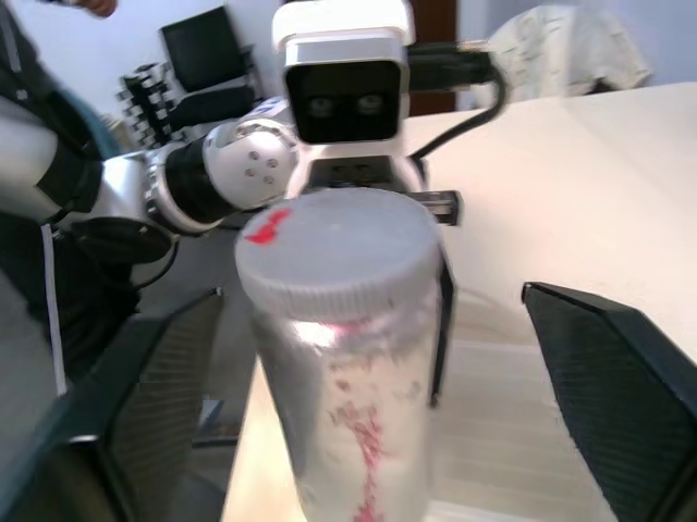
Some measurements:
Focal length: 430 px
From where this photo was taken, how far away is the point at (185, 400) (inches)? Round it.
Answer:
3 in
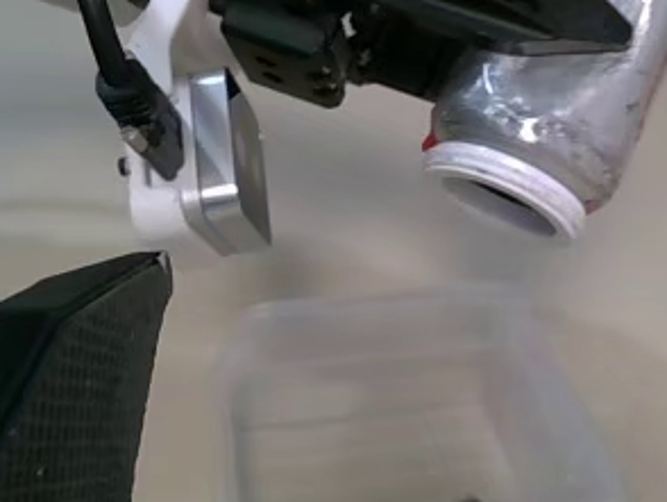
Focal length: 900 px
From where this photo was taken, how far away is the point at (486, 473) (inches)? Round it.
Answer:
11 in
